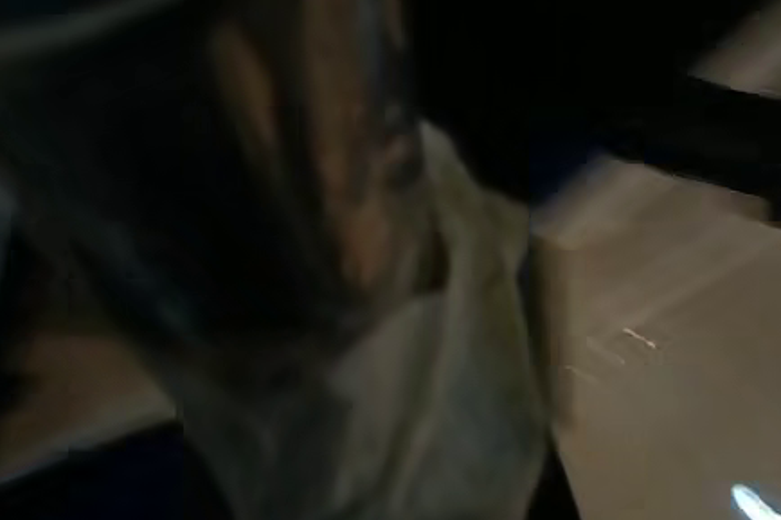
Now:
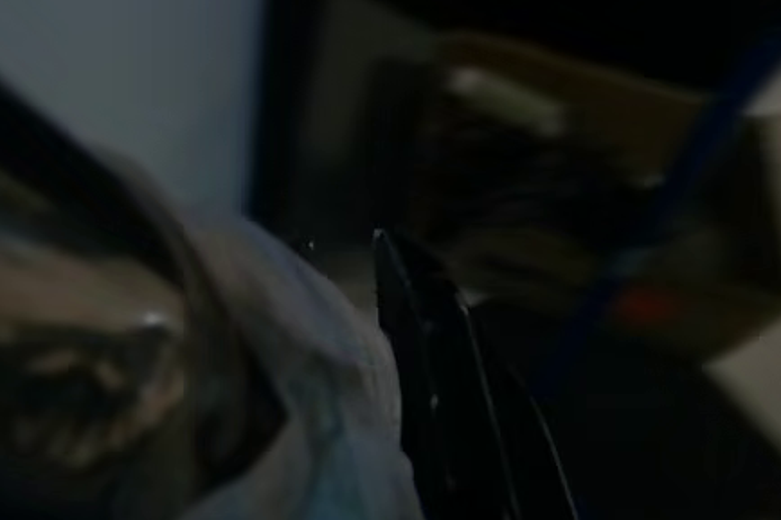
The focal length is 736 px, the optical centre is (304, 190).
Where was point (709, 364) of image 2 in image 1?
hidden
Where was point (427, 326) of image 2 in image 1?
on the gripper
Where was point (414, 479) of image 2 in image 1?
on the gripper
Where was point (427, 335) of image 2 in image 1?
on the gripper
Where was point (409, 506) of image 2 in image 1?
on the gripper
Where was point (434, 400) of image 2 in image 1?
on the gripper
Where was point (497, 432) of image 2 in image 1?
on the gripper
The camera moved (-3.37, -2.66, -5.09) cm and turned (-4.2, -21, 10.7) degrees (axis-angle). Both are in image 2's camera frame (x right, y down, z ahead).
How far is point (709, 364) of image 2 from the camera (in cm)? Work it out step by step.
In image 1: hidden, so can't triangulate
Depth by eye ≈ 90.1 cm
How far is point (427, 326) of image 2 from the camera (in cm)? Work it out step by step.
In image 1: it moves with the camera, so can't triangulate
Depth by eye ≈ 8.2 cm
